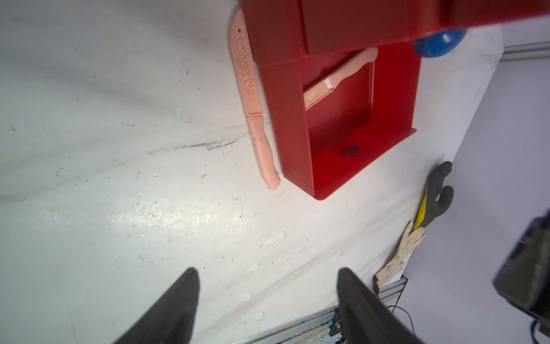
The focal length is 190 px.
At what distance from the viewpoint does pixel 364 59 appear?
25.2 cm

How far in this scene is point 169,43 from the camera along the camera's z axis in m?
0.152

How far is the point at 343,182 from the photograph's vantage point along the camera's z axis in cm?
21.0

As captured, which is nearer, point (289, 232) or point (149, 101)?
point (149, 101)

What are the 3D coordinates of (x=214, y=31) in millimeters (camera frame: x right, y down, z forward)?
(-49, -111, 165)

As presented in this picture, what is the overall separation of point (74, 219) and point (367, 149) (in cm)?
30.4

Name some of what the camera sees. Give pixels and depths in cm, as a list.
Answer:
- bottom drawer (294, 119): 17.5 cm

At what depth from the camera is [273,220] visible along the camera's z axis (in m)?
0.264

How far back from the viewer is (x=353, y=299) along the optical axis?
7.8 cm

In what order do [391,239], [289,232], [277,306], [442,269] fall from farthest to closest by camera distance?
1. [442,269]
2. [391,239]
3. [277,306]
4. [289,232]

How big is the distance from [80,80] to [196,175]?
104 mm

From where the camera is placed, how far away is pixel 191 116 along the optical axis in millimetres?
175

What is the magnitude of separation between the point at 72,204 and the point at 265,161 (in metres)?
0.168

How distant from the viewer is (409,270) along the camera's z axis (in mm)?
680

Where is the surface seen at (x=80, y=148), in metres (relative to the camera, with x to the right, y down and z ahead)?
(-0.141, -0.015, 0.142)

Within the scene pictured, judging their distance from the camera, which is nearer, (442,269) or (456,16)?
(456,16)

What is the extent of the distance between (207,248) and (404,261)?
0.650 m

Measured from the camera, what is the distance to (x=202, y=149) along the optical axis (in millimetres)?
188
